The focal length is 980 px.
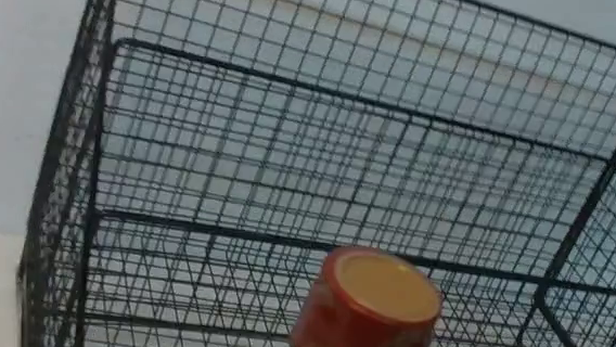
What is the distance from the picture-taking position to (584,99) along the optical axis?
680 mm

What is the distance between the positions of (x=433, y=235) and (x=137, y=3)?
0.270 m

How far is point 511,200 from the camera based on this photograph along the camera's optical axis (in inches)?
27.88

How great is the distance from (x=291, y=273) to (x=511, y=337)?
7.21 inches

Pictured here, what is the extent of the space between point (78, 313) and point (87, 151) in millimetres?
76

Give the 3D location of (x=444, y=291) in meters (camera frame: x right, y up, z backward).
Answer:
(0.103, -0.090, -0.737)

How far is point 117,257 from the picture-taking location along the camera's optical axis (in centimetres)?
65.0

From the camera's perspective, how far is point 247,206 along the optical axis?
2.135 feet

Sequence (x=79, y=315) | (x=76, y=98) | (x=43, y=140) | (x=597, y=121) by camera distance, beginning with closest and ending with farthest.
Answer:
(x=79, y=315) < (x=76, y=98) < (x=43, y=140) < (x=597, y=121)

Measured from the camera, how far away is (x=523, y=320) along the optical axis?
0.763 meters

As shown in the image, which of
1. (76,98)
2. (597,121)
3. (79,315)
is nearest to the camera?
(79,315)

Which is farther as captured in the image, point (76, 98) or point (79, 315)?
point (76, 98)

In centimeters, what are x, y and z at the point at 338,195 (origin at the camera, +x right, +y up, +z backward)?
(2.1, -1.5, -66.6)

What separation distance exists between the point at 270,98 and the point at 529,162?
203 millimetres

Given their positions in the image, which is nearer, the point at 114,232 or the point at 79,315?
the point at 79,315

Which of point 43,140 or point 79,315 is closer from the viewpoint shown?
point 79,315

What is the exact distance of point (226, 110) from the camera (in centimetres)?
61.3

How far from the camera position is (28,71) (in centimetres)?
57.3

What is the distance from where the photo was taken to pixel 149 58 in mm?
582

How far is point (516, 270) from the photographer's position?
749 millimetres

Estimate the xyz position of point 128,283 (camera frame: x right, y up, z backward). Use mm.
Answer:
(-111, -69, -631)

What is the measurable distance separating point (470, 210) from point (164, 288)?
0.222 metres

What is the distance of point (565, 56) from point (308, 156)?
0.189 metres
